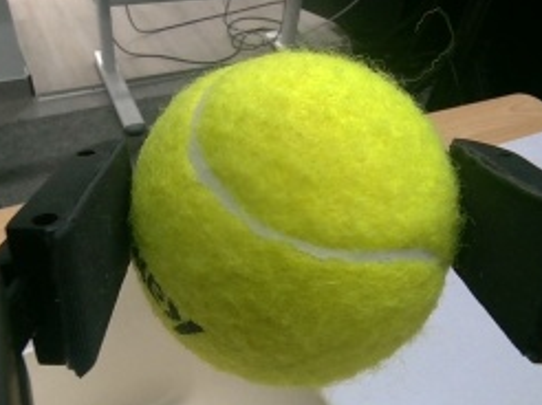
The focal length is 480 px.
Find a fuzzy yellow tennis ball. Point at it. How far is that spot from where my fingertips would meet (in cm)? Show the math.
Where the fingertips would meet: pixel (278, 192), depth ≈ 10.8 cm
Fuzzy yellow tennis ball: pixel (294, 194), depth ≈ 6.3 cm
Ahead = object depth − fingertip depth = 6.3 − 10.8 = -4.5 cm
Right of the fingertips ≈ 0.0 cm
Down from the fingertips ≈ 0.2 cm
Straight-line distance = √(ahead² + right² + down²) = √((-4.5)² + 0.0² + 0.2²) = 4.5 cm
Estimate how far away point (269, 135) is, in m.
0.065
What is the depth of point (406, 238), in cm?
6.7
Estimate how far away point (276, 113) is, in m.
0.066
